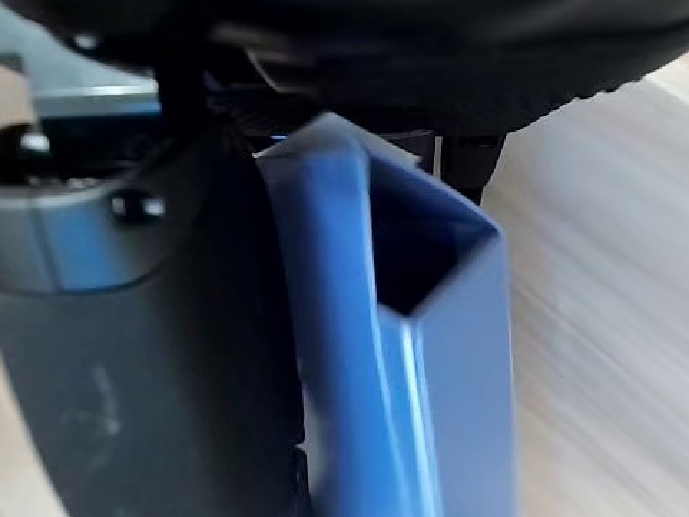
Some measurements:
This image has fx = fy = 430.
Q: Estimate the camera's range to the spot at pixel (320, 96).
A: The spot at pixel (320, 96) sits 0.062m from the camera.
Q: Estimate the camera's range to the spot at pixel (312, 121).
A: The spot at pixel (312, 121) sits 0.078m from the camera.
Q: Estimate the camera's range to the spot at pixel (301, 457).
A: The spot at pixel (301, 457) sits 0.079m from the camera.
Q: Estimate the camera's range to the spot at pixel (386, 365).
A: The spot at pixel (386, 365) sits 0.071m from the camera.
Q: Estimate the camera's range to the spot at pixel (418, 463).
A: The spot at pixel (418, 463) sits 0.077m from the camera.
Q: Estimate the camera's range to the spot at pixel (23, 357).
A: The spot at pixel (23, 357) sits 0.056m from the camera.
